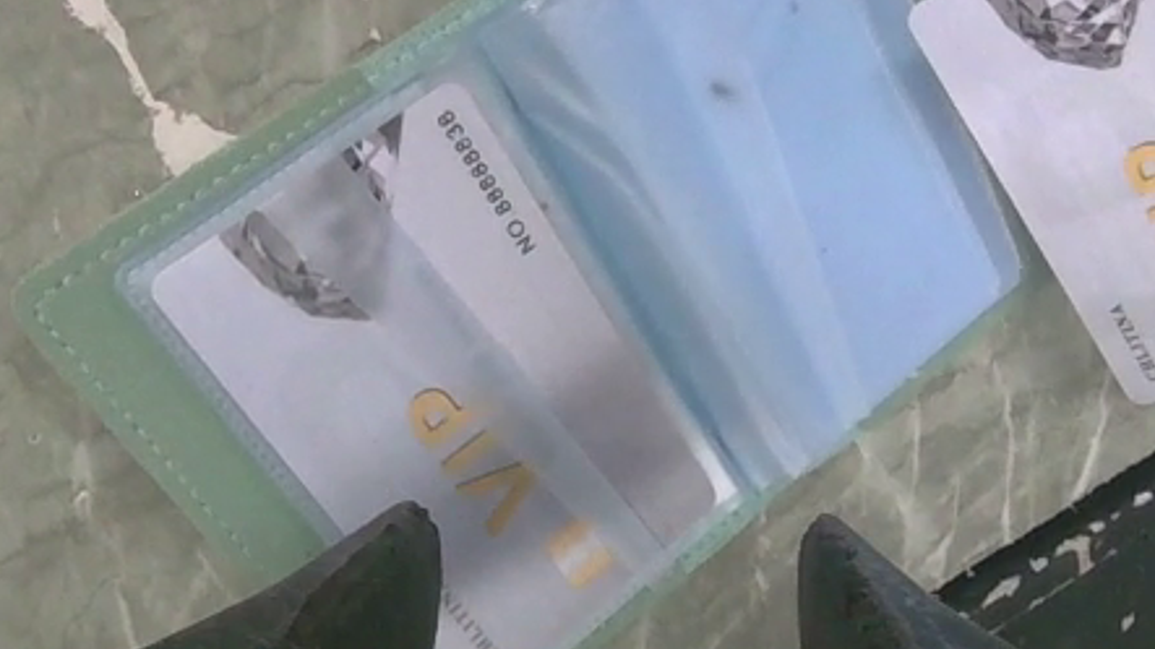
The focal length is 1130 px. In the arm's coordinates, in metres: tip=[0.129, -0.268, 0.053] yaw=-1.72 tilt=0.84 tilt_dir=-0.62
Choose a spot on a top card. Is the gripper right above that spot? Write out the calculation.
Top card: pixel (1151, 53)
Spot straight below the gripper: (519, 470)
Error right in the image ≈ 0.077 m
Error up in the image ≈ 0.064 m
Image right, in the arm's axes = (cos(yaw), sin(yaw)) = (cos(-1.72), sin(-1.72)) = (-0.149, -0.989)
Image up, in the arm's axes = (-sin(yaw), cos(yaw)) = (0.989, -0.149)
Move = error right · image right + error up · image up = 0.077 · (-0.149, -0.989) + 0.064 · (0.989, -0.149) = (0.052, -0.086) m
Goal = tip + move = (0.129, -0.268) + (0.052, -0.086) = (0.181, -0.354) m
Distance to move = √(0.052² + (-0.086)²) = 0.100 m
Lined up (within 0.02 m)? 0.100 ≥ 0.02, so no
